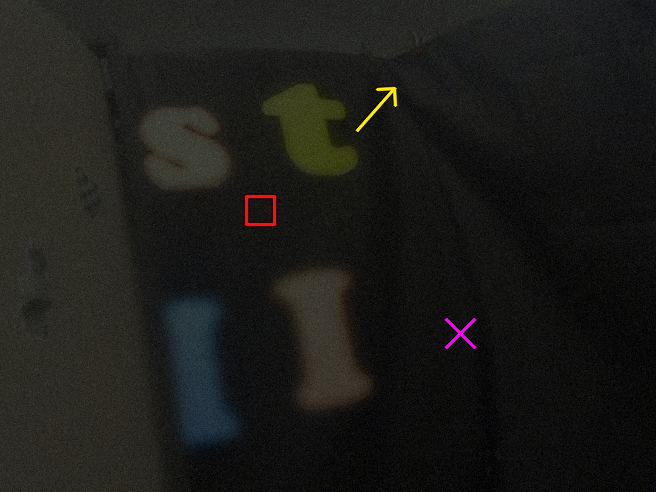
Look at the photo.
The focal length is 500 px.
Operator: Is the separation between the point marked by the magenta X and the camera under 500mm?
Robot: no
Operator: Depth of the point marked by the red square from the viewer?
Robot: around 994mm
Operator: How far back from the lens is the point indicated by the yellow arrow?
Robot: around 1299mm
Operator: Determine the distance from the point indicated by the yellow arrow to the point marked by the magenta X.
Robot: around 742mm
